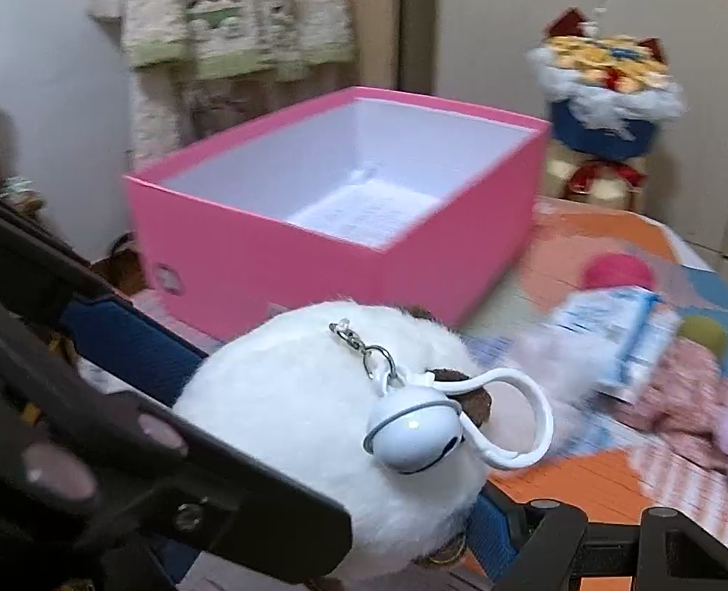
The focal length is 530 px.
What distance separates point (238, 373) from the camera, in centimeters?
12.4 centimeters
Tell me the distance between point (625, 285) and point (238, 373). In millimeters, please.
347 millimeters
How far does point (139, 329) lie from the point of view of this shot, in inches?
5.5 inches
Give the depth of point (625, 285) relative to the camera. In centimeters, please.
38.1 centimeters
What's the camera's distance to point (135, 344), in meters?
0.141 meters
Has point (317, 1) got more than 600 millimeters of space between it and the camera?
yep
